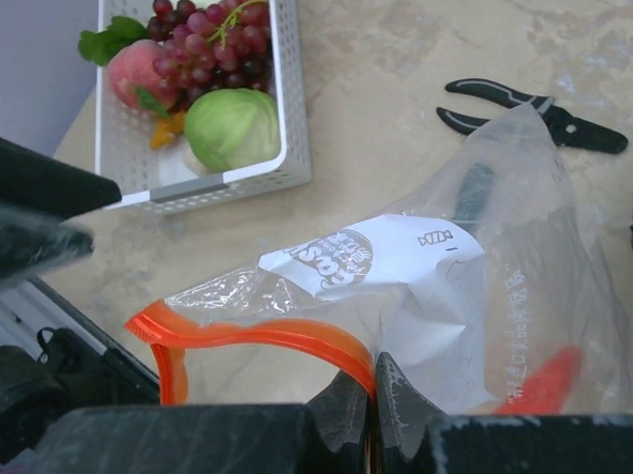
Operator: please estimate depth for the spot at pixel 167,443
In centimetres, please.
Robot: 3.3 centimetres
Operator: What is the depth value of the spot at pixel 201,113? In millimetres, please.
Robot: 442 millimetres
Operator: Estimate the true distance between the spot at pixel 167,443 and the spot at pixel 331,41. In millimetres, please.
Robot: 547 millimetres
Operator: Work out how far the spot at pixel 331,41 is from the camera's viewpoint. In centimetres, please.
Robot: 52.6 centimetres
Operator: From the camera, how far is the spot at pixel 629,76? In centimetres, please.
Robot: 39.4 centimetres
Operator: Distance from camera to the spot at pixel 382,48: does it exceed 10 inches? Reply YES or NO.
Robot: YES
